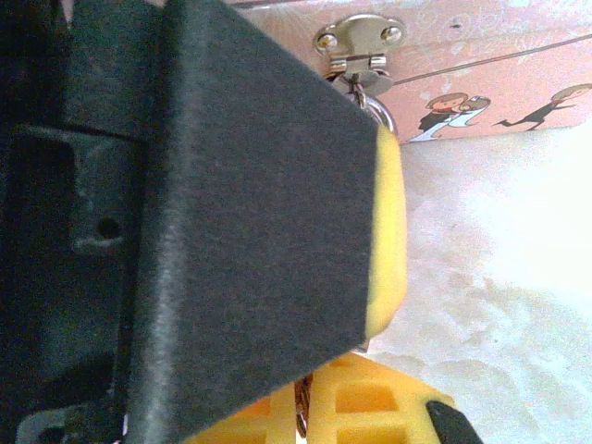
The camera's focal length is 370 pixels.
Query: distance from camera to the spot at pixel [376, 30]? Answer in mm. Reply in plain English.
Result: From the lens, the spot at pixel [376, 30] is about 98 mm away.
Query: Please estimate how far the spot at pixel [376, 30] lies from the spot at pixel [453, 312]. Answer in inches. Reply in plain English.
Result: The direct distance between the spot at pixel [376, 30] and the spot at pixel [453, 312] works out to 4.3 in.
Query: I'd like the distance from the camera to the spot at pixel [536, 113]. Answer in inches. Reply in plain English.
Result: The spot at pixel [536, 113] lies at roughly 5.8 in from the camera.
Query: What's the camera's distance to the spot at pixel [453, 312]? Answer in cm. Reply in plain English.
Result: The spot at pixel [453, 312] sits 14.8 cm from the camera.
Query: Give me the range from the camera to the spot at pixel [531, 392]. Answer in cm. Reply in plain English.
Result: The z-distance from the camera to the spot at pixel [531, 392] is 14.0 cm.
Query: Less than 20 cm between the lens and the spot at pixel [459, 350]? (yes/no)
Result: yes
